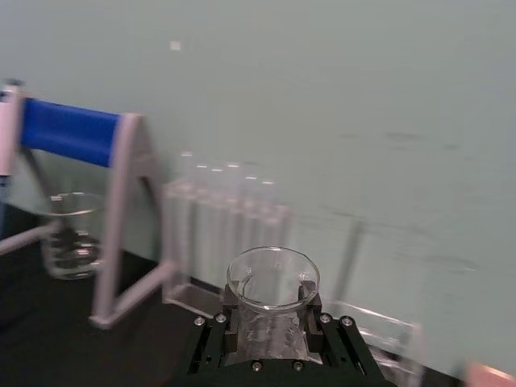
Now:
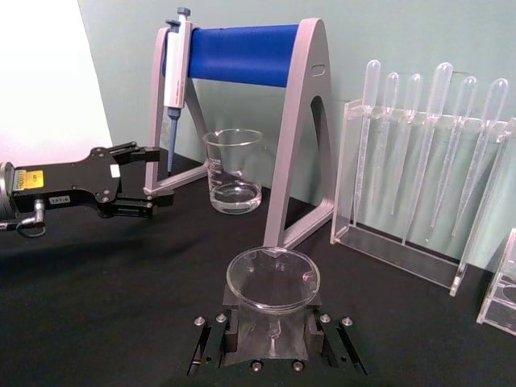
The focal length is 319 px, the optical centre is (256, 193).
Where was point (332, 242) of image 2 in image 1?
[165, 302]
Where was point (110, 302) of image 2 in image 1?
out of view
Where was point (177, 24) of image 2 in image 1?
[5, 94]
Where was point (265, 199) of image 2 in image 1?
hidden
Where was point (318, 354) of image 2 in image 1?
on the gripper
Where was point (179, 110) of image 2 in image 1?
[4, 177]
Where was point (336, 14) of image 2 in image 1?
[164, 104]
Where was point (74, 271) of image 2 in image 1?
out of view
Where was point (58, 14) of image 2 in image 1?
out of view
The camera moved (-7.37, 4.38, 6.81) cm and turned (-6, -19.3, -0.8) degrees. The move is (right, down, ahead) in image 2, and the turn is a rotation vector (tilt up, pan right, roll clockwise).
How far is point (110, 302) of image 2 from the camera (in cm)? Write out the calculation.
Match in image 1: out of view, so can't triangulate
Depth ≈ 34.1 cm
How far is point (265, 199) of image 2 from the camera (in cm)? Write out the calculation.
Match in image 1: hidden, so can't triangulate
Depth ≈ 54.1 cm
